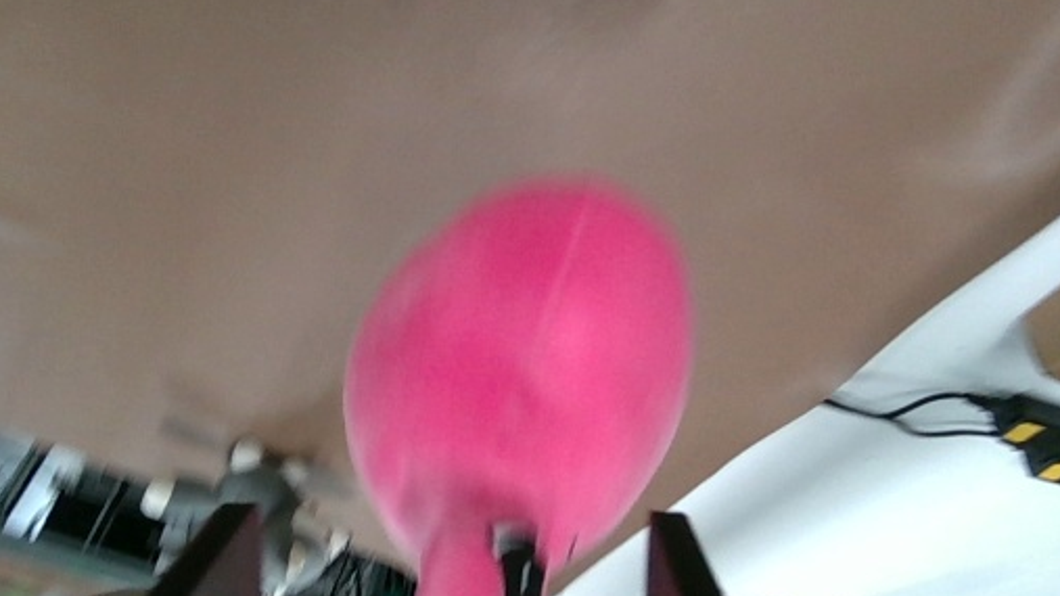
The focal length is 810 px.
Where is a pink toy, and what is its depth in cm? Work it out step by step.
Pixel: (523, 352)
Edge pixels: (358, 336), (614, 524)
Size in the image = sqrt((614 - 358)^2 + (524 - 336)^2) = 318 px
True size: about 12.3 cm
Depth = focal length * true size / size in the image = 810 * 12.3 / 318 = 31.3 cm
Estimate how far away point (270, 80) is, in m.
0.663
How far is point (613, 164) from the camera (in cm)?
67.6
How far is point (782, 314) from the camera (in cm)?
77.9
